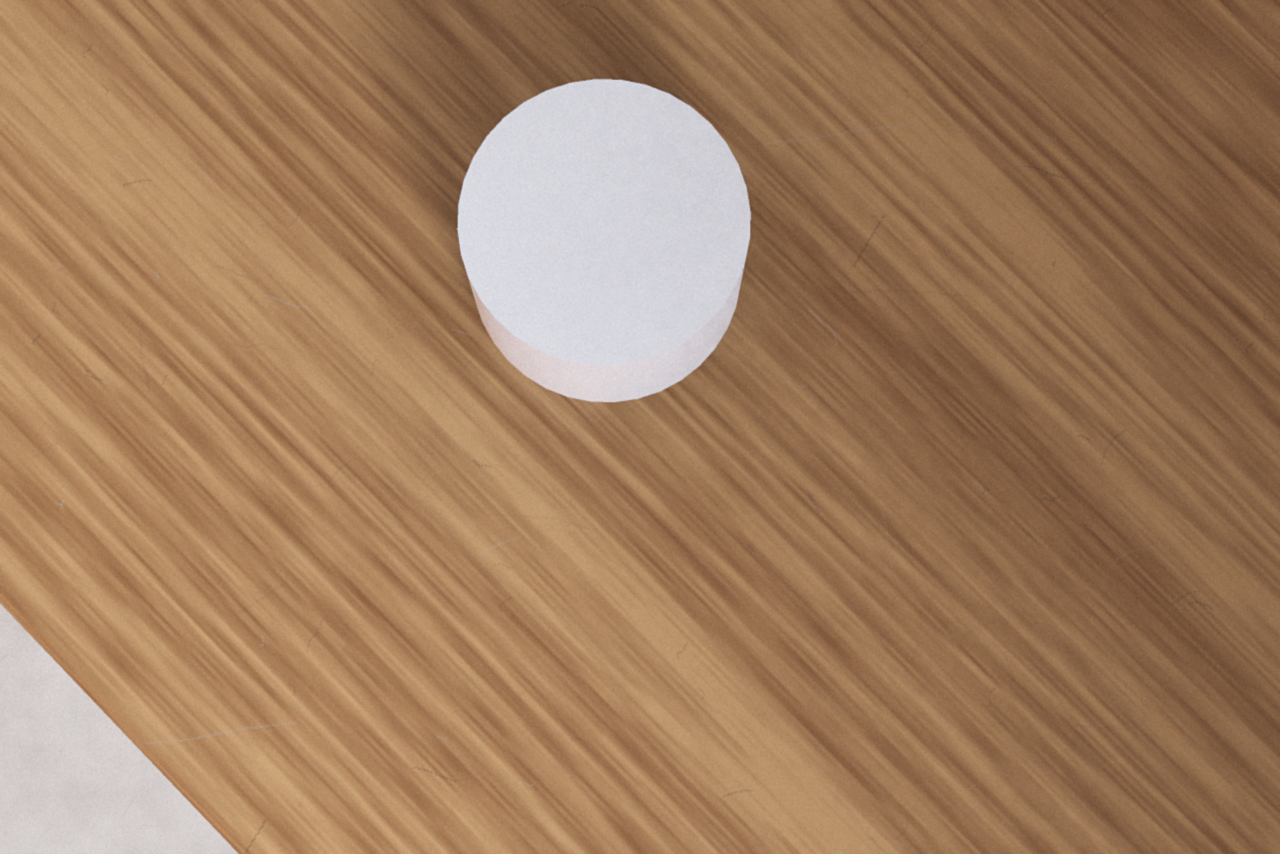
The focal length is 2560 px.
The camera is separated from the spot at pixel (247, 598) by 50.5cm.
The estimated depth of the cylinder at (604, 238) from the camera is 47.3cm.
The spot at pixel (671, 149) sits 47.6cm from the camera.
In camera coordinates, the spot at pixel (1125, 618) has a depth of 50.5cm.
In the real scene, the spot at pixel (671, 149) and the cylinder at (604, 238) are separated by 2.1cm, point to point.
